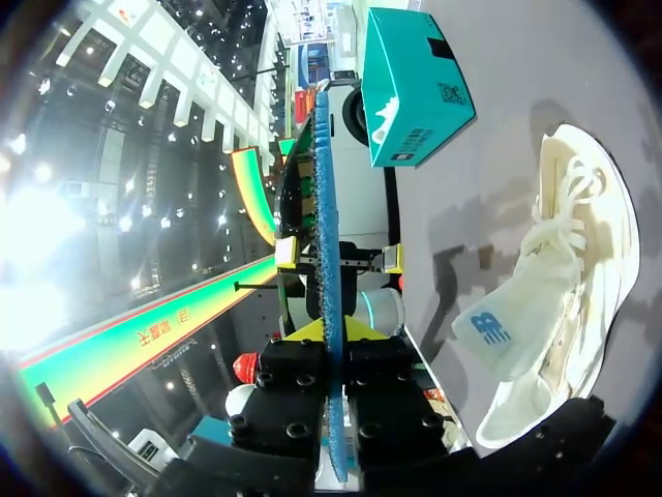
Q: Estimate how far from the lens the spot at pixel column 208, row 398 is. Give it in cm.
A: 432.6 cm
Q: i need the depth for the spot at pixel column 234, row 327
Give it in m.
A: 6.275 m
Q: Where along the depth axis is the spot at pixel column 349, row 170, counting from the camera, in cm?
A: 255.9 cm
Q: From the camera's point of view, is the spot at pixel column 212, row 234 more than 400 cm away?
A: yes
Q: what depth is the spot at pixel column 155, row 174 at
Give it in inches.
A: 148.9 in
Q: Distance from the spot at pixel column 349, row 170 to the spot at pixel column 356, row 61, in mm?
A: 4976 mm
